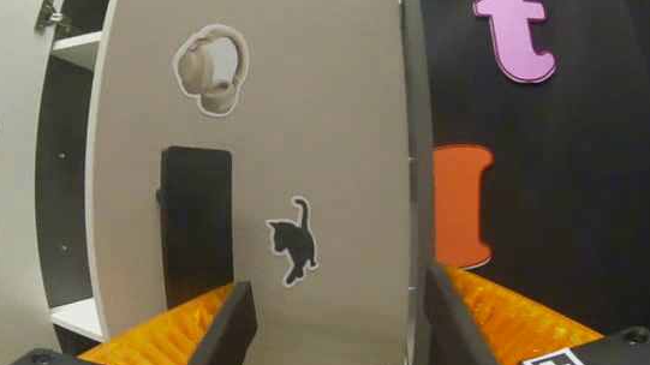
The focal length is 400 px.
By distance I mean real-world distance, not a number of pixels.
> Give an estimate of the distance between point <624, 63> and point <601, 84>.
10.4 cm
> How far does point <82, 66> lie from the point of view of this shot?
54.4 cm
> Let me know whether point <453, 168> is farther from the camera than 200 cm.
no
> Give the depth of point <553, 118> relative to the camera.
76.3 cm
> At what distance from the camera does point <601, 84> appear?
72.6 cm
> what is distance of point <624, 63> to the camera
70.1 cm
